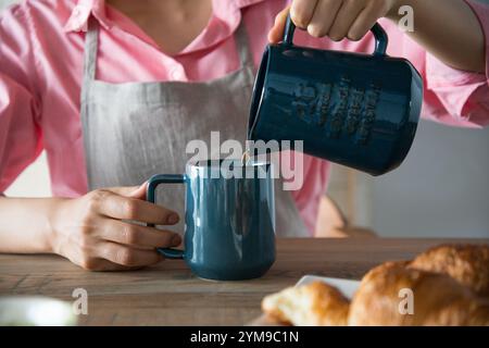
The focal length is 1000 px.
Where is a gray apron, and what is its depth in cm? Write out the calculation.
Position in the image: (165, 128)
Opposite edges: (83, 104), (289, 194)
Size in the image = sqrt((289 - 83)^2 + (194 - 104)^2) = 225 px
True size ≈ 28.9 cm
Distance = focal length * true size / size in the image = 1000 * 28.9 / 225 = 128.4 cm
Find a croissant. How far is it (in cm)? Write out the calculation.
Position in the image: (308, 306)
Opposite edges: (262, 305), (348, 307)
Size in the image = sqrt((348 - 262)^2 + (307 - 305)^2) = 86 px
True size ≈ 6.9 cm
Distance = focal length * true size / size in the image = 1000 * 6.9 / 86 = 80.2 cm
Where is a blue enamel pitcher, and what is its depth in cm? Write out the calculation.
Position in the image: (337, 102)
Opposite edges: (254, 85), (417, 120)
Size in the image = sqrt((417 - 254)^2 + (120 - 85)^2) = 167 px
True size ≈ 15.0 cm
Distance = focal length * true size / size in the image = 1000 * 15.0 / 167 = 89.8 cm
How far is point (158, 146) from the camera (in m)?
1.280
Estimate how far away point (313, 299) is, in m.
0.807
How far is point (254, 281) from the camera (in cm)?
94.6
